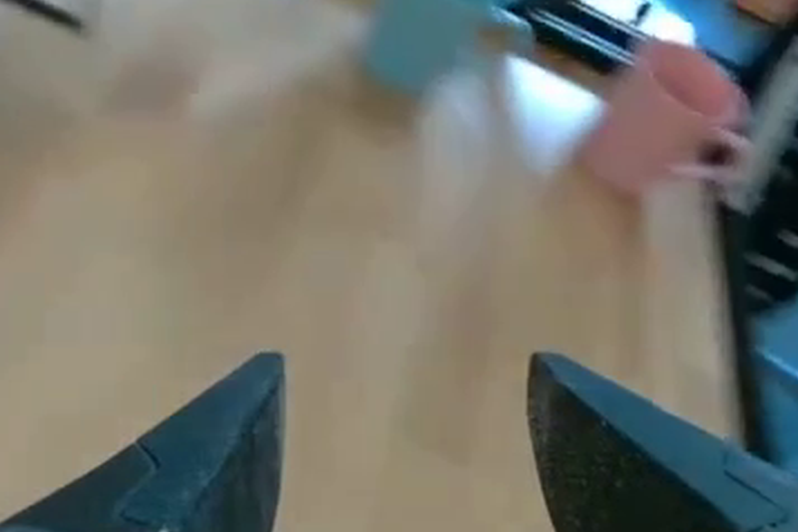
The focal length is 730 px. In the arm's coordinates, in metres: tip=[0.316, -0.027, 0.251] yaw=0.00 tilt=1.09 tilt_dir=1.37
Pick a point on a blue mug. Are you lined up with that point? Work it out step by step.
Blue mug: at (425, 10)
Where the gripper would land if lowered straight down: below the image
Offset right in the image ≈ 0.112 m
Offset up in the image ≈ 0.400 m
Image right, in the arm's axes = (cos(yaw), sin(yaw)) = (cos(0.00), sin(0.00)) = (1.000, 0.000)
Image up, in the arm's axes = (-sin(yaw), cos(yaw)) = (0.000, 1.000)
Move = offset right · image right + offset up · image up = 0.112 · (1.000, 0.000) + 0.400 · (0.000, 1.000) = (0.112, 0.400) m
Target = tip + move = (0.316, -0.027) + (0.112, 0.400) = (0.428, 0.373) m
Distance to move = √(0.112² + 0.400²) = 0.415 m
Lined up (within 0.02 m)? 0.415 ≥ 0.02, so no
